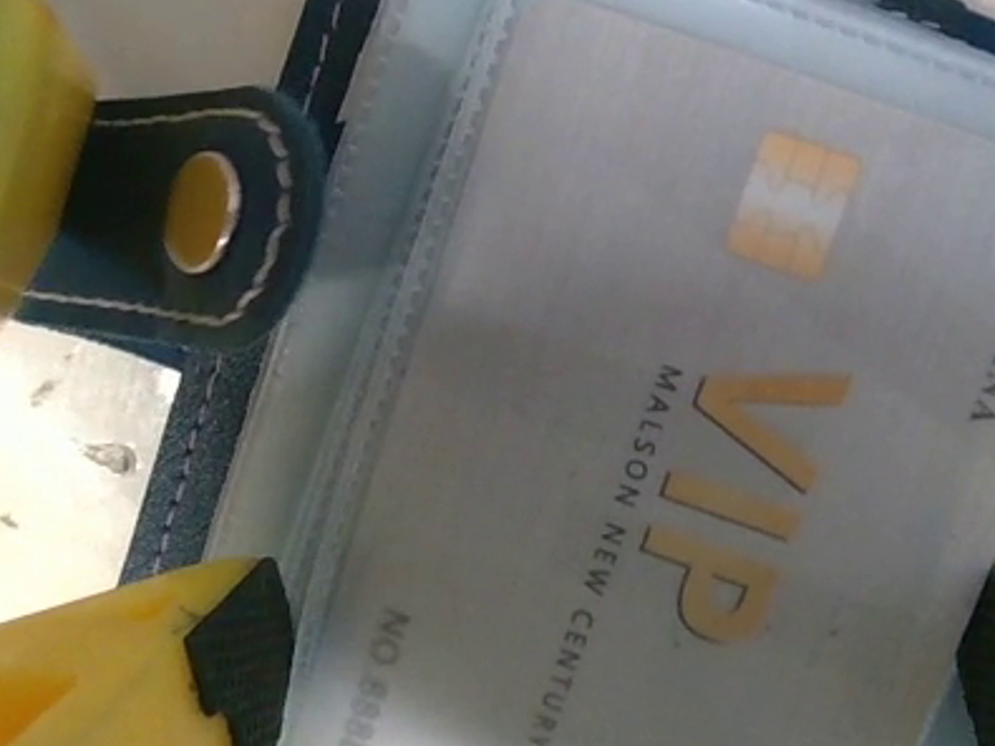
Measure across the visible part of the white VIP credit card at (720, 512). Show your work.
Physical span ≈ 5.5 cm
Endpoints: (392, 398), (972, 601)
Apparent span = √((972 - 392)² + (601 - 398)²) = 614 px
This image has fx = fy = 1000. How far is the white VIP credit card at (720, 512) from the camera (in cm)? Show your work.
Distance from the camera = focal length · physical span / apparent span = 1000 · 5.5 / 614 = 9.0 cm
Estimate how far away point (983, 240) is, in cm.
8.3
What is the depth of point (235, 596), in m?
0.082
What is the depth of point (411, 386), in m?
0.088
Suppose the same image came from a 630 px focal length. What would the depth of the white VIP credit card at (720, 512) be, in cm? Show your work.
Distance from the camera = focal length · physical span / apparent span = 630 · 5.5 / 614 = 5.6 cm
